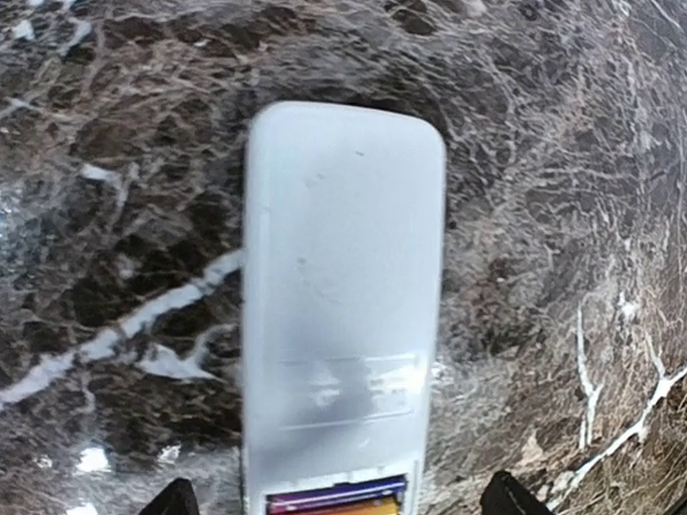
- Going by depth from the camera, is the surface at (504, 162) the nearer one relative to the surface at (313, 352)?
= no
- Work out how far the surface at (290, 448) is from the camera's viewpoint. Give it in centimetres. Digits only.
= 11.4
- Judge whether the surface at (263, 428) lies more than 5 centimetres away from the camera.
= yes
